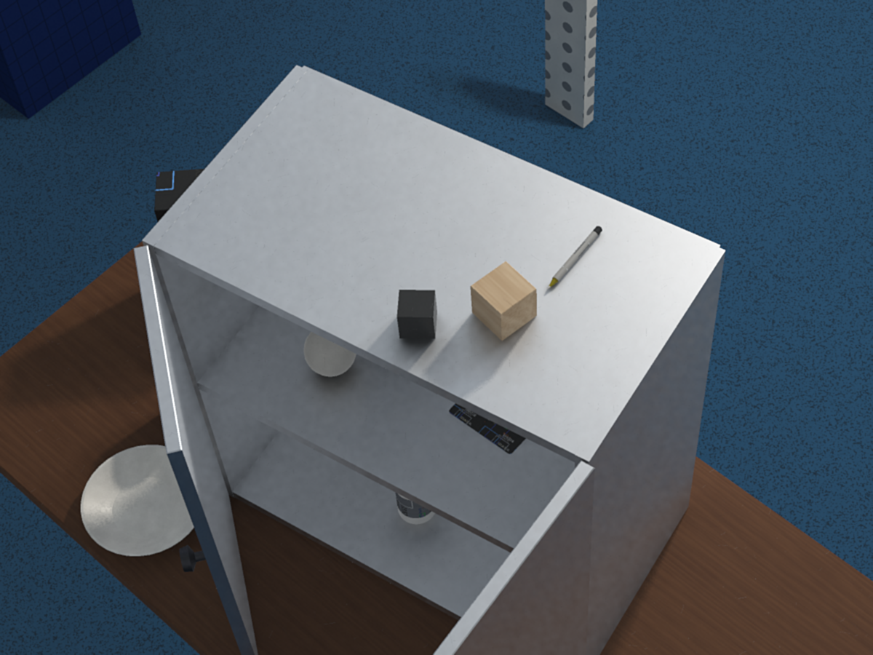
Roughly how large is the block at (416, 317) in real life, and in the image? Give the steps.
True span ~ 4.4 cm
Opposite edges: (416, 290), (416, 338)
Apparent span = 338 - 290 = 48 px
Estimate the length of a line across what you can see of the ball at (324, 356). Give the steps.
True span ~ 5.1 cm
Opposite edges: (304, 347), (347, 368)
Apparent span = sqrt((347 - 304)**2 + (368 - 347)**2) = 48 px
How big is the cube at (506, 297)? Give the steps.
True span ~ 5.9 cm
Opposite edges: (478, 318), (528, 282)
Apparent span = sqrt((528 - 478)**2 + (318 - 282)**2) = 62 px
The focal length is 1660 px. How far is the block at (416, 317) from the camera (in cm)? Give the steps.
Distance = focal length * true span / apparent span = 1660 * 4.4 / 48 = 152.2 cm
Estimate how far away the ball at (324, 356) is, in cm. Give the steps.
Distance = focal length * true span / apparent span = 1660 * 5.1 / 48 = 176.4 cm
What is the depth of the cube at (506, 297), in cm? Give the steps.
Distance = focal length * true span / apparent span = 1660 * 5.9 / 62 = 158.0 cm
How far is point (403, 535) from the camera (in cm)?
196.9
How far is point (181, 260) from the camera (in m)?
1.604
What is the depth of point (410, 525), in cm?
197.6
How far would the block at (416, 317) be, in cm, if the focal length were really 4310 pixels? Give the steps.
Distance = focal length * true span / apparent span = 4310 * 4.4 / 48 = 395.1 cm
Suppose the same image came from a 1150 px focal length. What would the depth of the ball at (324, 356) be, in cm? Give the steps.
Distance = focal length * true span / apparent span = 1150 * 5.1 / 48 = 122.2 cm
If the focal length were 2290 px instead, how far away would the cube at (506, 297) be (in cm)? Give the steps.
Distance = focal length * true span / apparent span = 2290 * 5.9 / 62 = 217.9 cm
